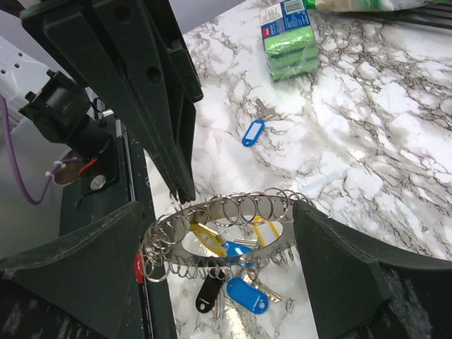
- the blue key at (241,292) lateral position vs fingertips: right 0.8 in
- the silver key at (251,279) z-depth: 11.7 in
- sideways move to the silver key at (251,279): right 1.3 in
- depth of the blue key at (241,292): 11.3 in
